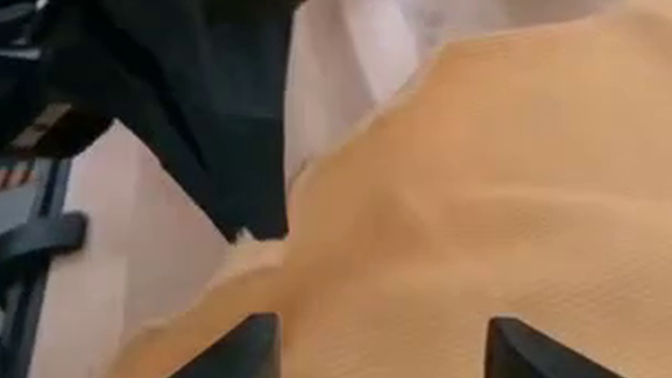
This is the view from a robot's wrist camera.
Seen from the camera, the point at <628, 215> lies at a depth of 303 mm.
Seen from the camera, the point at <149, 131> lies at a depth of 197 mm.
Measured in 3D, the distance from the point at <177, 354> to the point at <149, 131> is 133 mm.
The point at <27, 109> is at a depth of 229 mm.
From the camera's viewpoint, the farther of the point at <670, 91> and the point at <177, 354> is the point at <670, 91>.
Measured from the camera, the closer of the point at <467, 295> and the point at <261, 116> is the point at <261, 116>.
